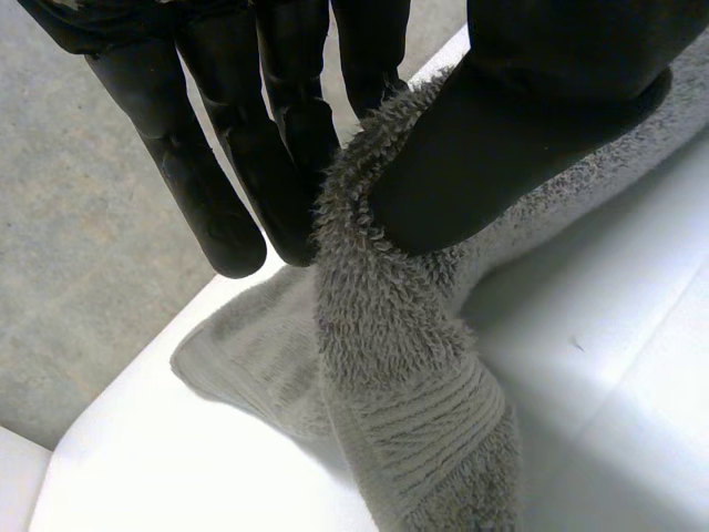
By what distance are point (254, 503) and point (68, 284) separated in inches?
17.76

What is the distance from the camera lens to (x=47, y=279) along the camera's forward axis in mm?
539

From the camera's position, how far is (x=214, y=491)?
0.274 meters

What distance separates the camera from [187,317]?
570mm

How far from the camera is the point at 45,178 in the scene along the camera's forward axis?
516 millimetres

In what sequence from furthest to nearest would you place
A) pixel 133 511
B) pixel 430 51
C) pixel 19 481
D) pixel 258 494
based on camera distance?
pixel 430 51 → pixel 19 481 → pixel 133 511 → pixel 258 494

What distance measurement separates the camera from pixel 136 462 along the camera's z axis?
0.373m

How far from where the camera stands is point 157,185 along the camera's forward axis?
0.570 meters

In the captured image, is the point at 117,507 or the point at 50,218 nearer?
the point at 117,507

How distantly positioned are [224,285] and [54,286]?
210mm

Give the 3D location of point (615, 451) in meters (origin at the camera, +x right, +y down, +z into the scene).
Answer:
(0.087, 0.061, 0.145)

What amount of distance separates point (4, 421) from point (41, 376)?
0.069m

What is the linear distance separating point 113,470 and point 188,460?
0.130 meters

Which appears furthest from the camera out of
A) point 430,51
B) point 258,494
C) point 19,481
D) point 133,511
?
point 430,51

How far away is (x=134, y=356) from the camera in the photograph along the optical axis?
0.599m

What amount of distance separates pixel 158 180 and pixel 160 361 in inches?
9.27

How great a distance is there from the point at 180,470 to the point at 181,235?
1.173 ft

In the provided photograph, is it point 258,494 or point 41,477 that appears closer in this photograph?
point 258,494

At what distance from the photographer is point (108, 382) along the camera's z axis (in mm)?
592

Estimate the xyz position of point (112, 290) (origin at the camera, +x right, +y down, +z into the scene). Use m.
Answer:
(-0.322, 0.028, 0.573)

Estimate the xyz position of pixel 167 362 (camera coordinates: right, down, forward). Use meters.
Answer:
(-0.215, 0.107, 0.496)

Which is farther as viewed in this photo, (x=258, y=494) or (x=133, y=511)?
(x=133, y=511)

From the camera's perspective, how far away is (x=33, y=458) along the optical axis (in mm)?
530
